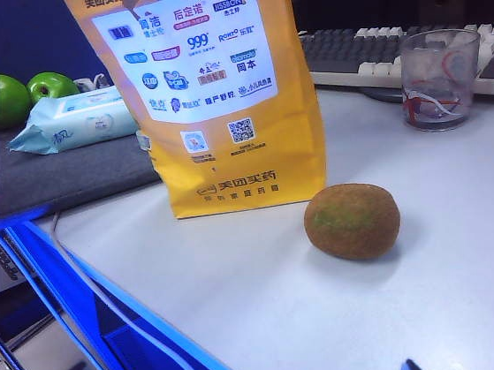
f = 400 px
To get the bag @ (209, 98) over to the kiwifruit @ (353, 221), would it have to go right or left in the image?
=> right
Is the kiwifruit @ (353, 221) broader than 13 cm? Answer yes or no.
=> No
To land on the kiwifruit @ (353, 221), should the bag @ (209, 98) move up or down on screen?
=> down
